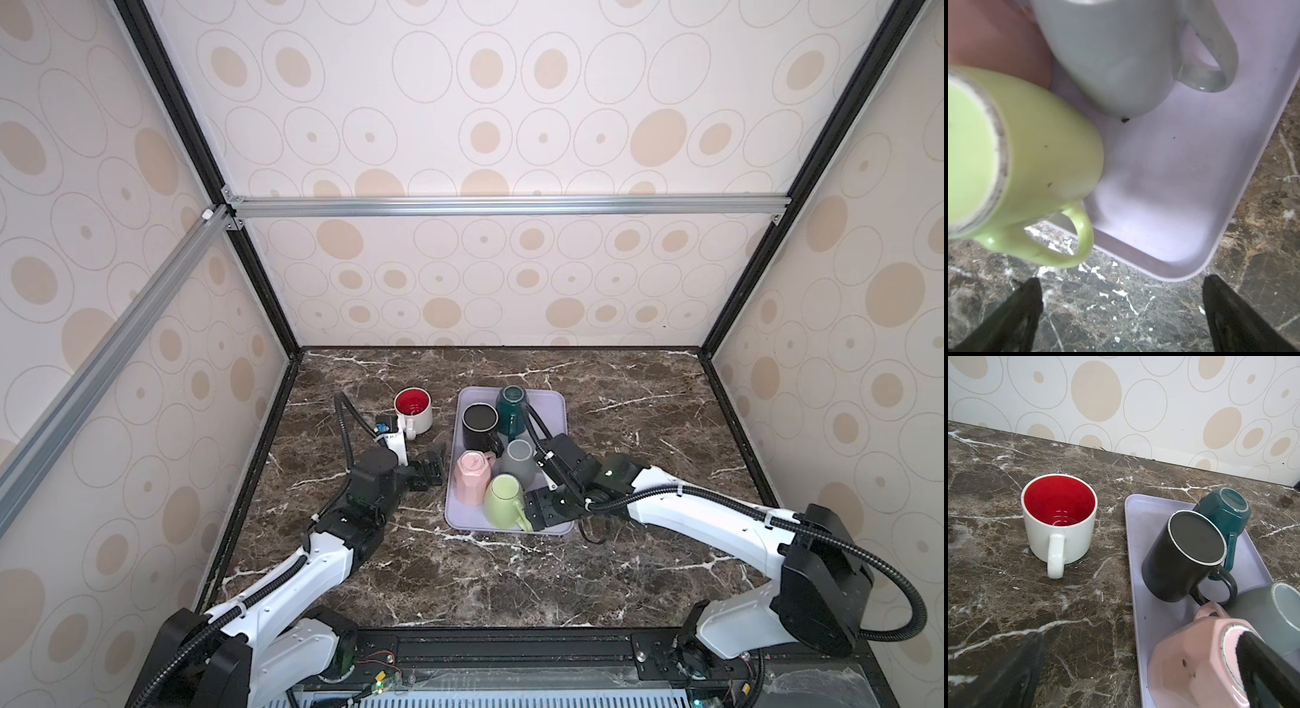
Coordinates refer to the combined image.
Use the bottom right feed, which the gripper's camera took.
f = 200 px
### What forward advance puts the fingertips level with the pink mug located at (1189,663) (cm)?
roughly 3.3 cm

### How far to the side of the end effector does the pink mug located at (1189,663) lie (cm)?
4.1 cm to the right

